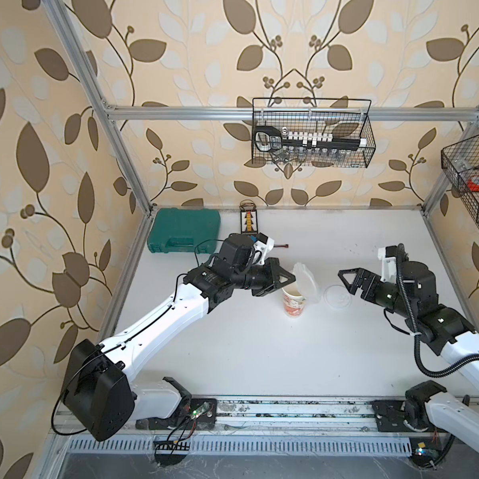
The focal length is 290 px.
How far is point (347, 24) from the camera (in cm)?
77.0
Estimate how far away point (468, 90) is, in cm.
89.9
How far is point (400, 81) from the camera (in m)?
0.879
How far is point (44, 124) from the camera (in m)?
0.724
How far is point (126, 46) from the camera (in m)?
0.818
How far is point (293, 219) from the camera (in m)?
1.220
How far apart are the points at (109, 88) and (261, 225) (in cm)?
67.6
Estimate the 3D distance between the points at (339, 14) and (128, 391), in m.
0.942
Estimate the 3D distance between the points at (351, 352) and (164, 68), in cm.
100.8
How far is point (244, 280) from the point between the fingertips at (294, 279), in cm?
15.8
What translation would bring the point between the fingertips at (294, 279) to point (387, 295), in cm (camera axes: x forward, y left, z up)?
-9.1, -20.1, -2.4
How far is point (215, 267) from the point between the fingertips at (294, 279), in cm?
22.5
